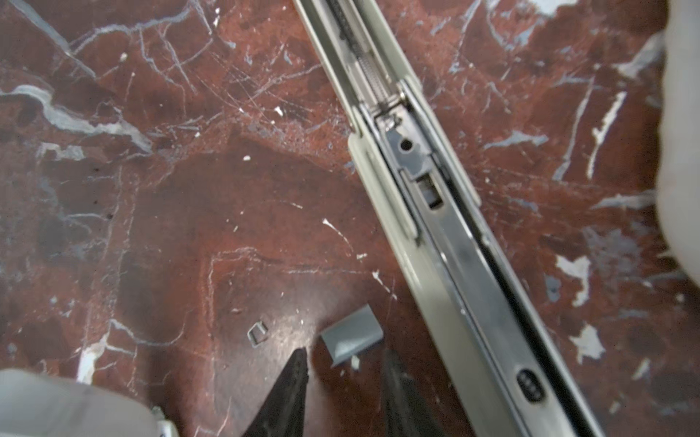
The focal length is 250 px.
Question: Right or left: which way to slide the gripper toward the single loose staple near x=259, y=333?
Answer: left

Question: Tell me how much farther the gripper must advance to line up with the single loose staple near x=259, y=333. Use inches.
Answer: roughly 0.6 in

